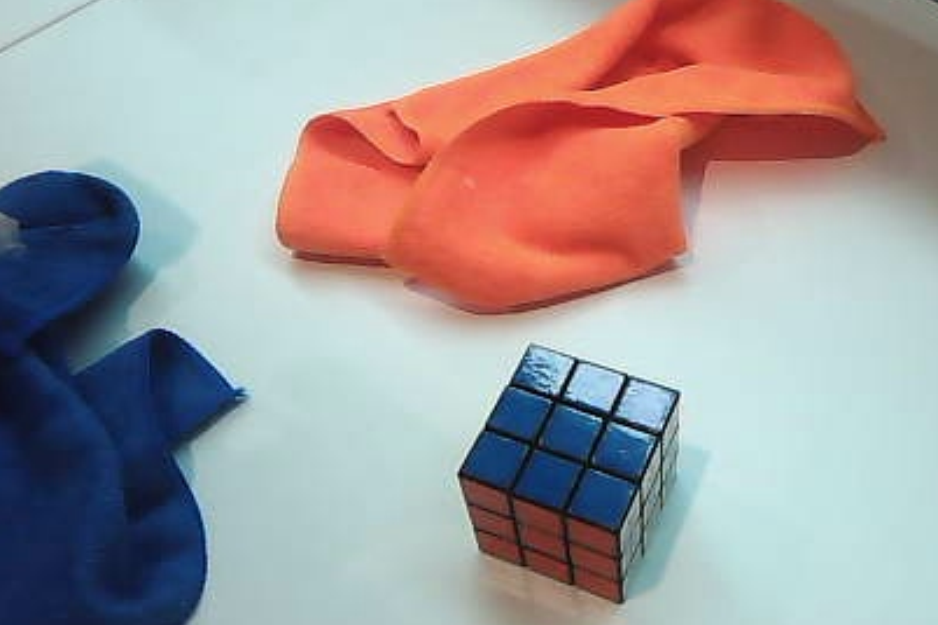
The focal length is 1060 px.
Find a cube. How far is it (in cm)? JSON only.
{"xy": [568, 472], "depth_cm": 34.4}
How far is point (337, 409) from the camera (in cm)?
43.1
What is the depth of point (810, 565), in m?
0.383
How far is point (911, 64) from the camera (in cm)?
54.7
